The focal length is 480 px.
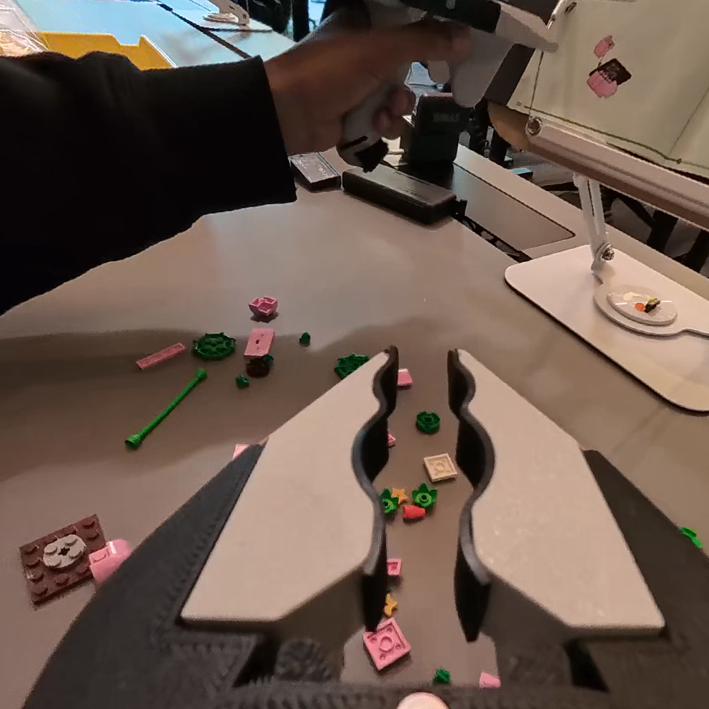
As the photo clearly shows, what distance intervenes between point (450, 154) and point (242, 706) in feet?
2.369

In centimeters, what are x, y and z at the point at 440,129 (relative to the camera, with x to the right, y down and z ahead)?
(12.2, -29.4, 64.9)

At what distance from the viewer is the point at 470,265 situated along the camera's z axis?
472 mm

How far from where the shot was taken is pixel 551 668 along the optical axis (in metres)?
0.052

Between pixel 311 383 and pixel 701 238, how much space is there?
78.40 inches

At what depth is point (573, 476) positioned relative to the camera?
8.0cm

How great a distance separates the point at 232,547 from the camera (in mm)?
75

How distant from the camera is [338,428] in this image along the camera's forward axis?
0.328 feet

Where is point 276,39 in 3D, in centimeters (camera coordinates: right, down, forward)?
(-15.6, -69.1, 116.8)

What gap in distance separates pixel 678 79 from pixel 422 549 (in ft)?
1.049

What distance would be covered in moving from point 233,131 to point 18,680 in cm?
29.0

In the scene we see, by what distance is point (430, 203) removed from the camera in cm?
52.8

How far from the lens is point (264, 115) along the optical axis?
1.018 ft

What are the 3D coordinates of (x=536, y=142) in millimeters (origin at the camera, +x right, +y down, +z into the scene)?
(138, -155, 351)

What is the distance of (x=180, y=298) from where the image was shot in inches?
16.31

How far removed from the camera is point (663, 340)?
0.376m
